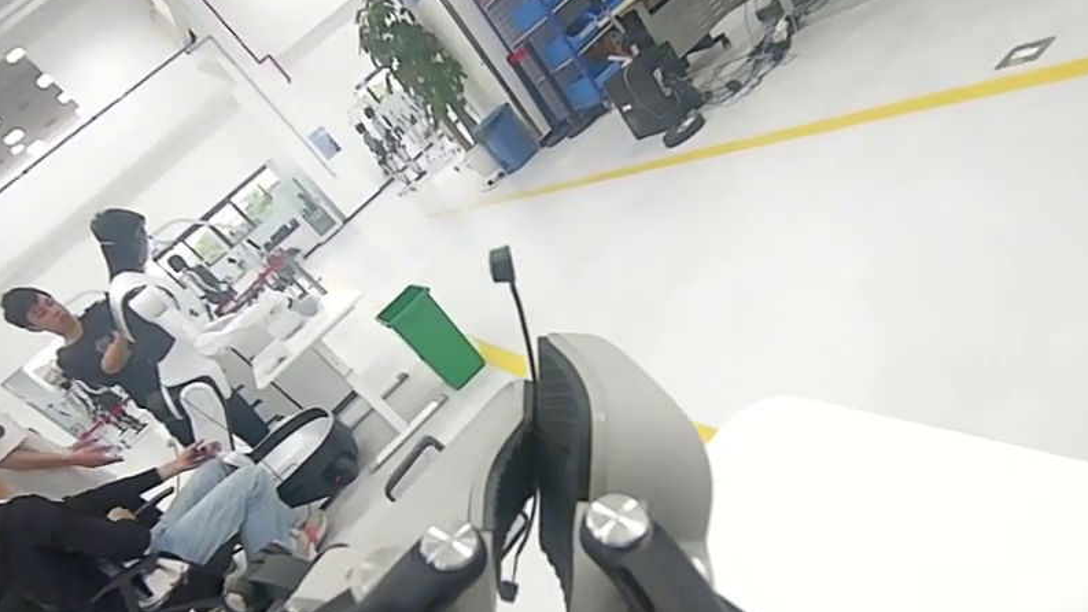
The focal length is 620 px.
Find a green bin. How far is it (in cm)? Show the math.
Location: (415, 317)
Endpoints: (395, 297), (474, 375)
Apparent size = √((474 - 395)² + (375 - 297)²) = 111 px
True size ≈ 49.9 cm
Depth = focal length · true size / apparent size = 620 · 49.9 / 111 = 278.7 cm
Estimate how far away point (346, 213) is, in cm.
646.7
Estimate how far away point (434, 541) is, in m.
0.088
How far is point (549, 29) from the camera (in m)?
4.626
